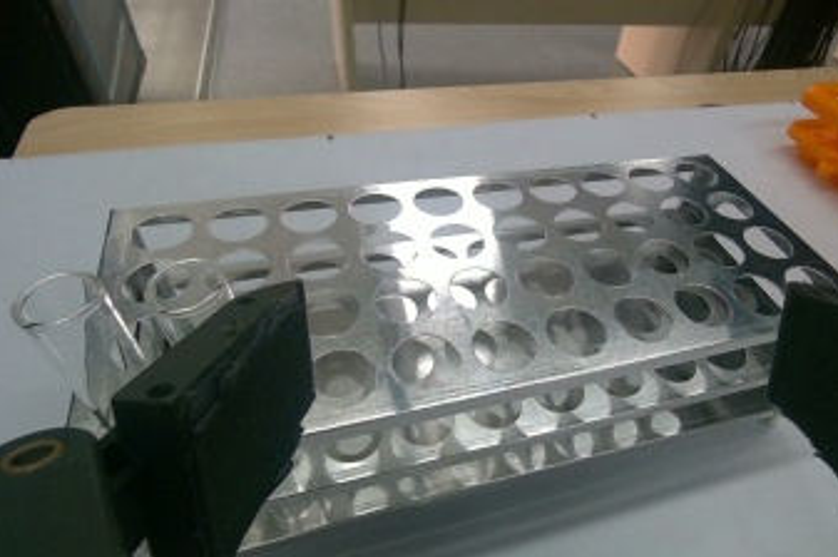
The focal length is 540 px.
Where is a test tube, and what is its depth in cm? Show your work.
Location: (187, 292)
Edge pixels: (154, 317), (218, 265)
Span in pixels = √((218 - 154)² + (317 - 265)²) = 82 px
True span ≈ 2.4 cm
Depth = focal length × true span / span in pixels = 540 × 2.4 / 82 = 15.8 cm
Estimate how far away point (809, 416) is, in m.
0.090
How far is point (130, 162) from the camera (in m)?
0.320
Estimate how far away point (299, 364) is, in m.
0.089
